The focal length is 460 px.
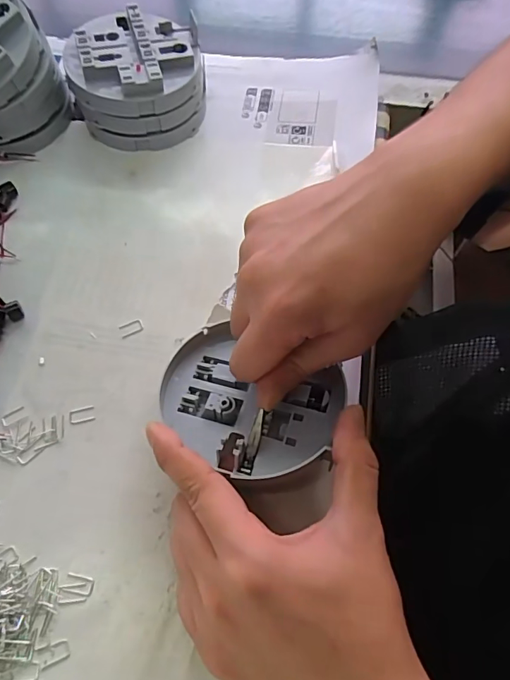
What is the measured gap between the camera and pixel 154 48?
13.77 inches

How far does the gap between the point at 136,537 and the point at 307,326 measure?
15.1 cm

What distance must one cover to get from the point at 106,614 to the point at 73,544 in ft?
0.134

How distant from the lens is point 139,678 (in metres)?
0.220

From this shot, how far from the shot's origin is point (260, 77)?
0.420 meters

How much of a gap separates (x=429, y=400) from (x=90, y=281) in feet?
0.986

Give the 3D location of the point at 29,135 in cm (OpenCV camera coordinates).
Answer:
(-17.9, -16.1, 35.7)

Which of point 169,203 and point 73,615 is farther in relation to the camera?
point 169,203

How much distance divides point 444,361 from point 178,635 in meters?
0.312

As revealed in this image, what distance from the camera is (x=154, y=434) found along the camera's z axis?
0.235 metres

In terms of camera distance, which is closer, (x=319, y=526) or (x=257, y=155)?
(x=319, y=526)

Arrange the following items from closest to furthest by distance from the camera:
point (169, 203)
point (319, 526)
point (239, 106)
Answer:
point (319, 526) < point (169, 203) < point (239, 106)

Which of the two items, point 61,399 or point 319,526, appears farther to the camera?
point 61,399

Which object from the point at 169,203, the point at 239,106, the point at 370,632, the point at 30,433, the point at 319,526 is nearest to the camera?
the point at 370,632

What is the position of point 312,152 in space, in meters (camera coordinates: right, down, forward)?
(0.044, -0.148, 0.376)

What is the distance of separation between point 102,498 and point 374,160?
0.761ft

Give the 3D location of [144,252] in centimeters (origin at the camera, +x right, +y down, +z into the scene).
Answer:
(-8.1, -6.3, 33.4)

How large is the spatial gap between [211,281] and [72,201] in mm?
130

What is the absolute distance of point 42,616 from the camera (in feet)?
0.747

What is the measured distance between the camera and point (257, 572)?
185 millimetres

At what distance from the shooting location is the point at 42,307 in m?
0.307

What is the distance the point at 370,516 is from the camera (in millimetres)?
215

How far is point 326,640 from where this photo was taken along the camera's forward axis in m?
0.184
